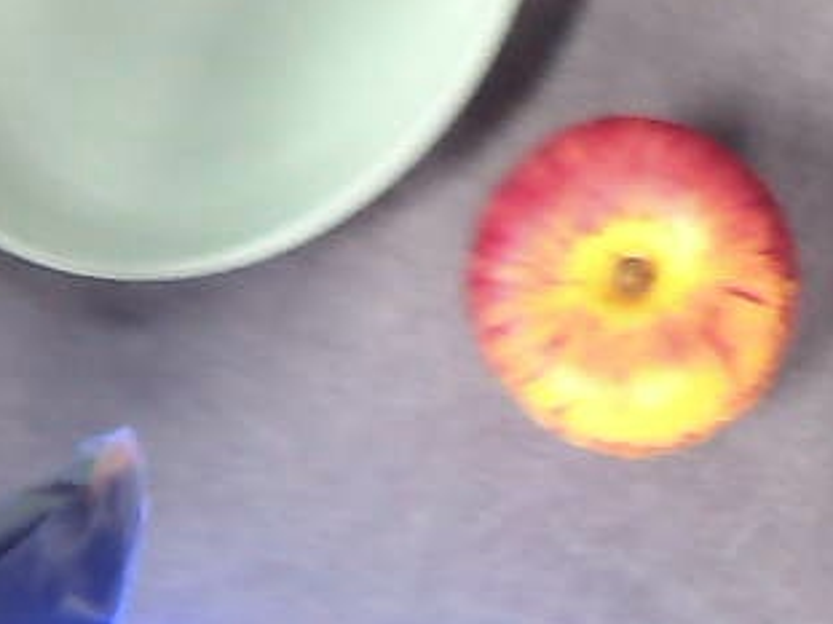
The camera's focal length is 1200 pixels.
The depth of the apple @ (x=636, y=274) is 23.5 centimetres.
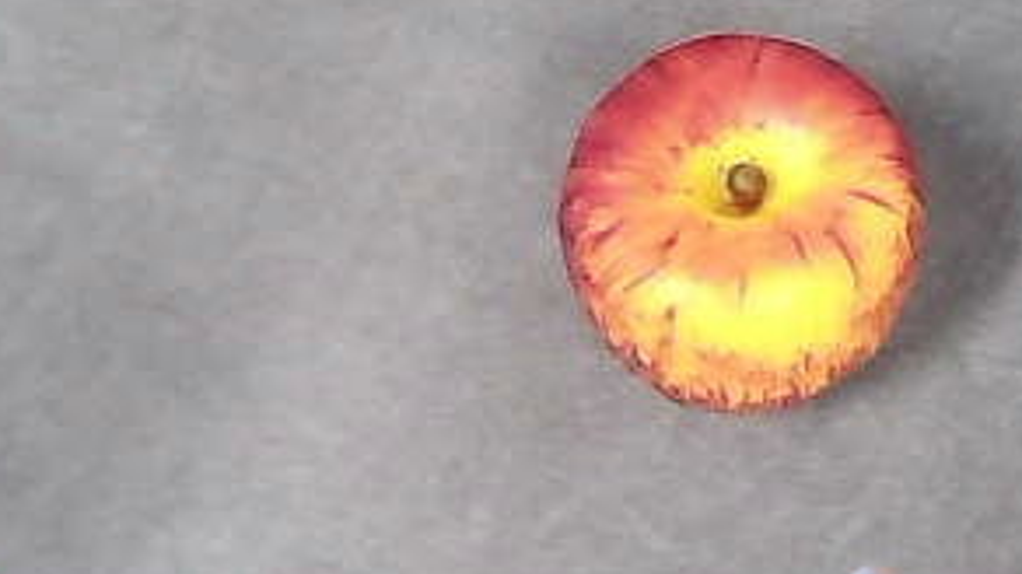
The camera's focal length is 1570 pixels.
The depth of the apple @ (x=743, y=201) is 29.9 centimetres.
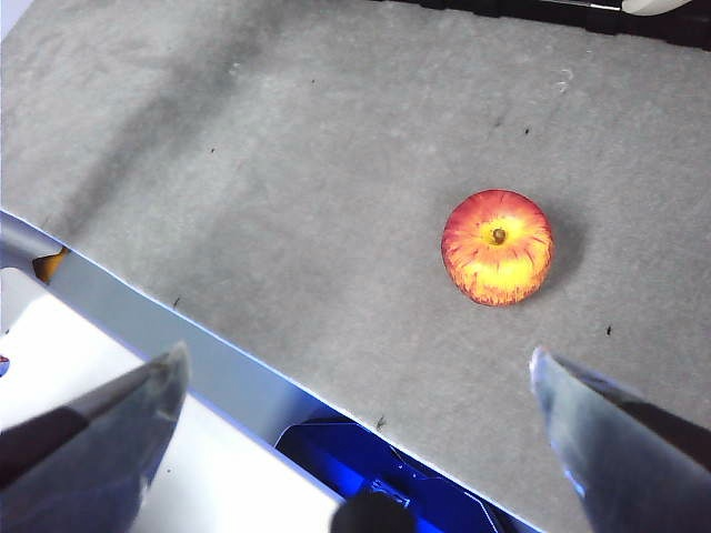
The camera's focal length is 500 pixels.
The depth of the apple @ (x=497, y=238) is 30.8 centimetres.
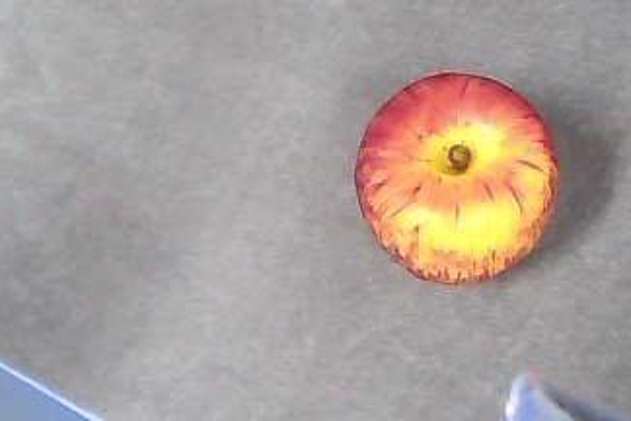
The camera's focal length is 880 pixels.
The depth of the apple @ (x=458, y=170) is 29.9 centimetres.
